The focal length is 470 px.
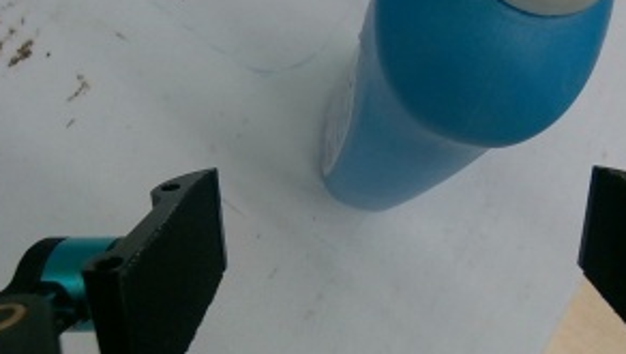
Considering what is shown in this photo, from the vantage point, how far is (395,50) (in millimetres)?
94

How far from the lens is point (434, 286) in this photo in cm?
24.5

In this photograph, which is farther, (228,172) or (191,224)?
(228,172)

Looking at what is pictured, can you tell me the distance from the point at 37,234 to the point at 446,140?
0.697ft

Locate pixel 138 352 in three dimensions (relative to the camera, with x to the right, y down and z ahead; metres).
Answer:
(-0.026, 0.026, 0.072)

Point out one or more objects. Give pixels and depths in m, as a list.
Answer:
- blue bottle (457, 69): 0.089 m

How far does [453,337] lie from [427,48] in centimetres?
19.5

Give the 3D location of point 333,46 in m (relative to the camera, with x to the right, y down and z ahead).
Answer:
(0.012, -0.073, 0.259)

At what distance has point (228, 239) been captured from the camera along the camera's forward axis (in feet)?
0.793

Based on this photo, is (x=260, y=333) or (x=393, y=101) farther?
(x=260, y=333)

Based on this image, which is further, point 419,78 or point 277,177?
point 277,177

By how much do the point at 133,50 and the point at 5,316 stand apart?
212 millimetres

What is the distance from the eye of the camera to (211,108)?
25.0 cm

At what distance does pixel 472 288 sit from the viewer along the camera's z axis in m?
0.247

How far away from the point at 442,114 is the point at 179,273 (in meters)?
0.060

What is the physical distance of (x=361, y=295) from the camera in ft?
0.795

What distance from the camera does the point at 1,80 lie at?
9.62 inches

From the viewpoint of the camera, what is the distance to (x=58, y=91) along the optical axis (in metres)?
0.246
